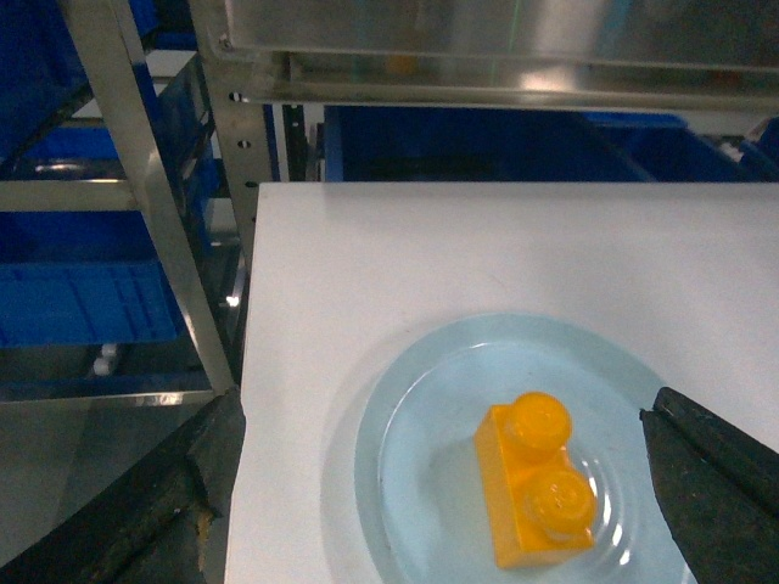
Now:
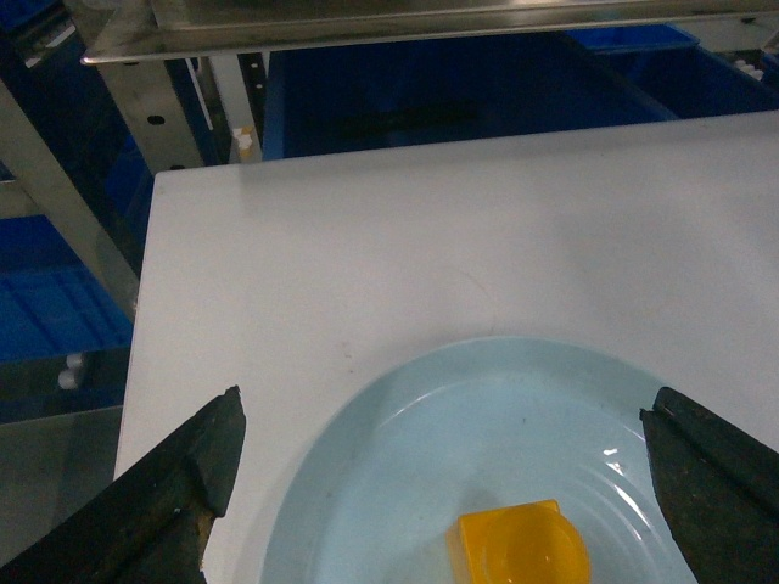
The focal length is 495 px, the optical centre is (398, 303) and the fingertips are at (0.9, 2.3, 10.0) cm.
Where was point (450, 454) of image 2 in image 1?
[477, 389]
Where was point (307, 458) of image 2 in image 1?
[382, 378]
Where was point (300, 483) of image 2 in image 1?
[377, 395]
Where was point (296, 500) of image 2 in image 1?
[374, 405]
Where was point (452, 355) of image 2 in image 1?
[480, 324]
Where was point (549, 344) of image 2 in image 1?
[551, 322]
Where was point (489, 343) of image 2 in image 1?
[507, 318]
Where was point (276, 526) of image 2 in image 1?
[362, 422]
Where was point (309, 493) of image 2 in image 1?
[382, 404]
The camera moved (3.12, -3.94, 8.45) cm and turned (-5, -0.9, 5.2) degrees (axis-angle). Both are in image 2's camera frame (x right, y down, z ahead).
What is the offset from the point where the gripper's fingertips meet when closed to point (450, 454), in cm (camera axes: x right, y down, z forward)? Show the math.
Match in image 1: (477, 389)
Lens distortion: small
With the camera's turn undone = (477, 389) rotated by (5, 0.9, -5.2) degrees = (490, 338)
Parallax in y = 338 - 454 = -116 px
Pixels from centre = 338 - 303 = 35 px
Depth = (focal length · move down - pixels from centre · move ahead) / parallax = (495 · (-3.94) - 35 · 8.45) / (-116) = (-1950.3 - 295.75) / (-116) = -2246.05 / (-116) = 19.4 cm
Right of the camera = (x - centre x) · depth / focal length = (450 - 398) · 19.4 / 495 = 2.0 cm
Down from the camera = (y - centre y) · depth / focal length = (454 - 303) · 19.4 / 495 = 5.9 cm
From the fingertips = (right, down, depth) - fingertips = (2.0, 5.9, 19.4) - (0.9, 2.3, 10.0) = (1.1, 3.6, 9.4) cm
If I closed now, would that point be between the fingertips? no
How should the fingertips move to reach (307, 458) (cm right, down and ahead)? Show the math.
Match in image 1: (382, 378)
Lens distortion: small
With the camera's turn undone = (382, 378) rotated by (5, 0.9, -5.2) degrees = (395, 335)
Parallax in y = 335 - 458 = -123 px
Pixels from centre = 335 - 303 = 32 px
Depth = (focal length · move down - pixels from centre · move ahead) / parallax = (495 · (-3.94) - 32 · 8.45) / (-123) = (-1950.3 - 270.4) / (-123) = -2220.7 / (-123) = 18.1 cm
Right of the camera = (x - centre x) · depth / focal length = (307 - 398) · 18.1 / 495 = -3.3 cm
Down from the camera = (y - centre y) · depth / focal length = (458 - 303) · 18.1 / 495 = 5.7 cm
From the fingertips = (right, down, depth) - fingertips = (-3.3, 5.7, 18.1) - (0.9, 2.3, 10.0) = (-4.2, 3.4, 8.1) cm
If I closed now, would that point be between the fingertips? no
